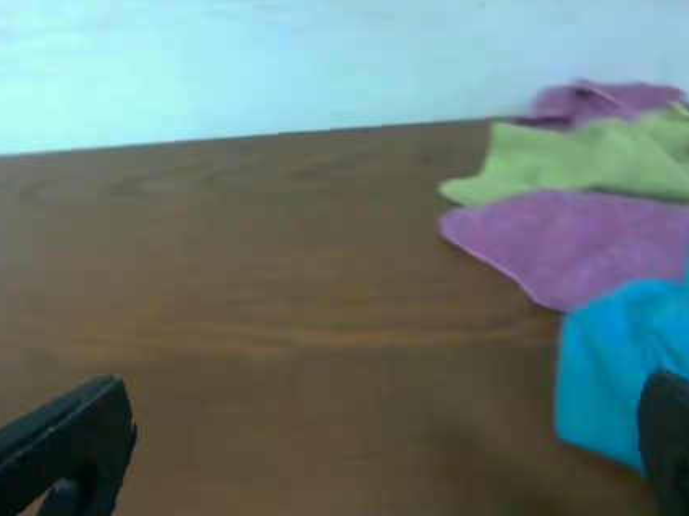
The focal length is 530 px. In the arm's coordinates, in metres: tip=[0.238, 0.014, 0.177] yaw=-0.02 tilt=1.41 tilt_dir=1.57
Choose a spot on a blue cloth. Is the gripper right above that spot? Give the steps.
Blue cloth: at (684, 327)
Where the gripper would land: below the picture
Offset right in the picture ≈ 0.135 m
Offset up in the picture ≈ 0.125 m
Picture right, in the arm's axes = (cos(yaw), sin(yaw)) = (cos(-0.02), sin(-0.02)) = (1.000, -0.020)
Picture up, in the arm's axes = (-sin(yaw), cos(yaw)) = (0.020, 1.000)
Move = offset right × picture right + offset up × picture up = 0.135 × (1.000, -0.020) + 0.125 × (0.020, 1.000) = (0.138, 0.122) m
Goal = tip + move = (0.238, 0.014) + (0.138, 0.122) = (0.376, 0.136) m
Length of the move = √(0.138² + 0.122²) = 0.184 m
Lined up (within 0.02 m)? 0.184 ≥ 0.02, so no
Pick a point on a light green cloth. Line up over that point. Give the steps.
Light green cloth: at (638, 159)
Where the gripper would land: below the picture
Offset right in the picture ≈ 0.190 m
Offset up in the picture ≈ 0.315 m
Picture right, in the arm's axes = (cos(yaw), sin(yaw)) = (cos(-0.02), sin(-0.02)) = (1.000, -0.020)
Picture up, in the arm's axes = (-sin(yaw), cos(yaw)) = (0.020, 1.000)
Move = offset right × picture right + offset up × picture up = 0.190 × (1.000, -0.020) + 0.315 × (0.020, 1.000) = (0.196, 0.311) m
Goal = tip + move = (0.238, 0.014) + (0.196, 0.311) = (0.434, 0.325) m
Length of the move = √(0.196² + 0.311²) = 0.368 m
Lined up to begin with (within 0.02 m)? 0.368 ≥ 0.02, so no
